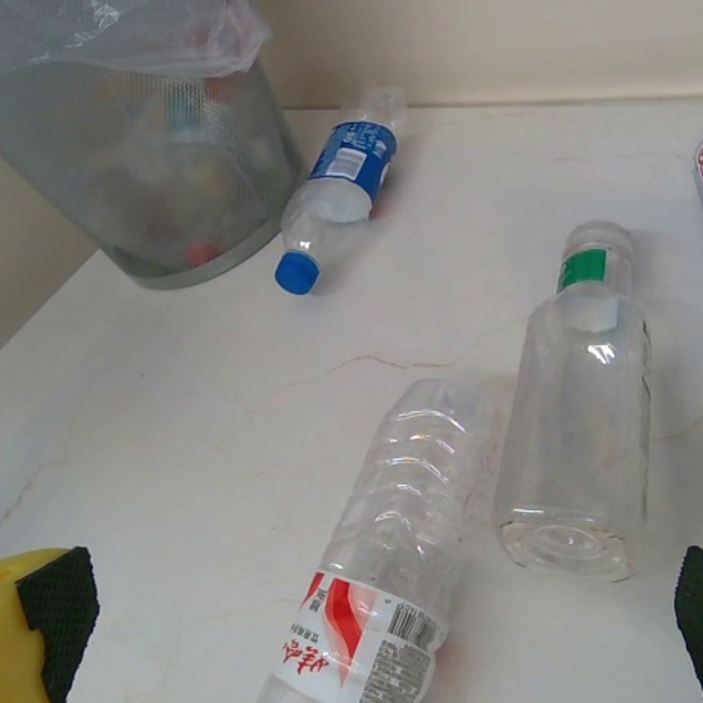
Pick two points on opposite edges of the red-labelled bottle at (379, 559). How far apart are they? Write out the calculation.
Actual span ≈ 5.8 cm
Edges: (332, 538), (451, 591)
Span in pixels = sqrt((451 - 332)^2 + (591 - 538)^2) = 130 px
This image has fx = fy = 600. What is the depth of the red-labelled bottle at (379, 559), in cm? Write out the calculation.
Depth = focal length * actual span / span in pixels = 600 * 5.8 / 130 = 26.8 cm
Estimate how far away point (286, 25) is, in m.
0.637
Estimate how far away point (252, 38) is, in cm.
45.8
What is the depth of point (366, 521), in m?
0.270
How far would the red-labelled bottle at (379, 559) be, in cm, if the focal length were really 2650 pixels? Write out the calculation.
Depth = focal length * actual span / span in pixels = 2650 * 5.8 / 130 = 118.2 cm
